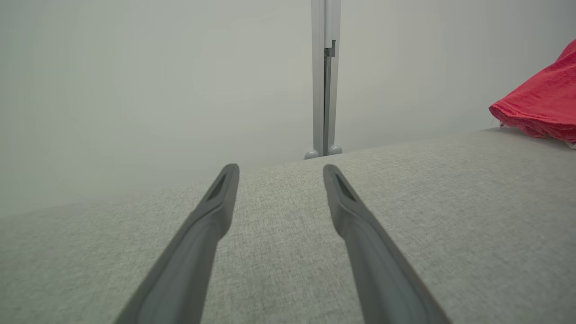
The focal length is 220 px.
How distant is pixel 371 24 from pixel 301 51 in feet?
0.594

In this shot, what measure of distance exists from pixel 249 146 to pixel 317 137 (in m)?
0.181

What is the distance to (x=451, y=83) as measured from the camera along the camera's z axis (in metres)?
0.625

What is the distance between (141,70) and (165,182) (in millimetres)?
257

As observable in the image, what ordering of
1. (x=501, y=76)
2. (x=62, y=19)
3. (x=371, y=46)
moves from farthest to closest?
(x=501, y=76) > (x=371, y=46) > (x=62, y=19)

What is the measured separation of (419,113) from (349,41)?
0.310 metres

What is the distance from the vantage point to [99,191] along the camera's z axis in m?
0.504

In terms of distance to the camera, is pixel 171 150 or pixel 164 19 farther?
pixel 171 150

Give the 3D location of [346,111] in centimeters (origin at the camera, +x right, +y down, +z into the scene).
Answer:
(15.6, -11.5, 58.3)

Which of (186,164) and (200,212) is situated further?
(186,164)

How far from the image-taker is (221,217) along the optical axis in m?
0.079

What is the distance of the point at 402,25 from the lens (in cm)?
52.4

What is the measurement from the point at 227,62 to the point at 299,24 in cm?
17.4

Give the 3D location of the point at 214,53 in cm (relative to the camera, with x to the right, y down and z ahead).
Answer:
(-15.1, -21.0, 45.1)

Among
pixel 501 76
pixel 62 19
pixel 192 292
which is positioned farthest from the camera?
pixel 501 76

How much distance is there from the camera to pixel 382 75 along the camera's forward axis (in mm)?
566

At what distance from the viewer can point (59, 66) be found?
39.6 cm

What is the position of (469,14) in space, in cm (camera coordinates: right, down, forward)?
(47.3, -36.7, 54.9)

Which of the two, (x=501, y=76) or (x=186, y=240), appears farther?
(x=501, y=76)

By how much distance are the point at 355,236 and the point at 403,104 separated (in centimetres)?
64.6

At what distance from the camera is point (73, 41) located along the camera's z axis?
38.7 cm

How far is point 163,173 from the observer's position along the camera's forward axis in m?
0.523

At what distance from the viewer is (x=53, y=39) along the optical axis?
1.239ft
